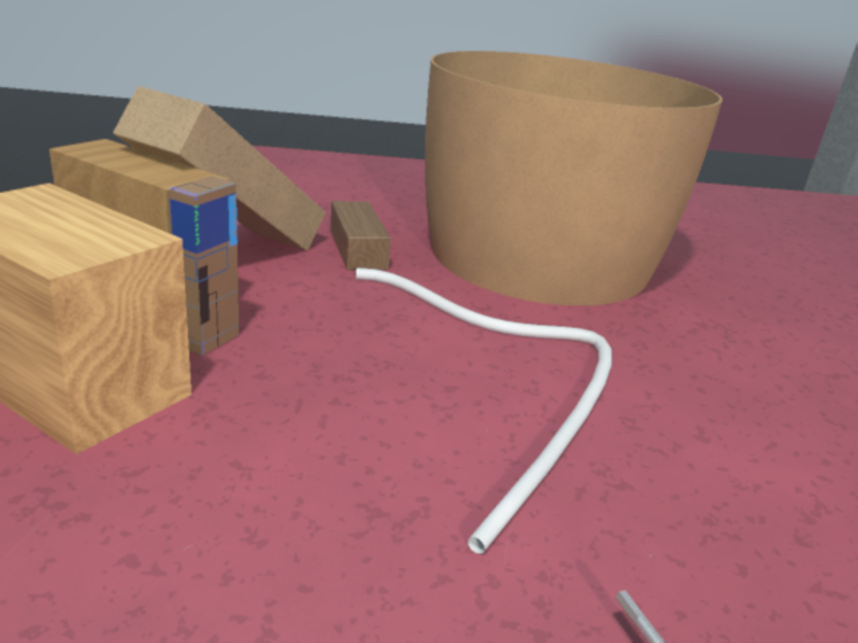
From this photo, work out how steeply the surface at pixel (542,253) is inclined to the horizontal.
80°
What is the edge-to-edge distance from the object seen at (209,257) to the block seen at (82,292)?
2 centimetres
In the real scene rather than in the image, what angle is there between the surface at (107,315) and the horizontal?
90°
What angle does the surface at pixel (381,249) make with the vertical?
0°
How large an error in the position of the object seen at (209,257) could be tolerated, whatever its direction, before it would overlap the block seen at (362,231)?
10 centimetres
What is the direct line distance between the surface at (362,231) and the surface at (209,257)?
14 centimetres
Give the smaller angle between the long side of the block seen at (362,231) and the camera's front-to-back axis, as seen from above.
19°
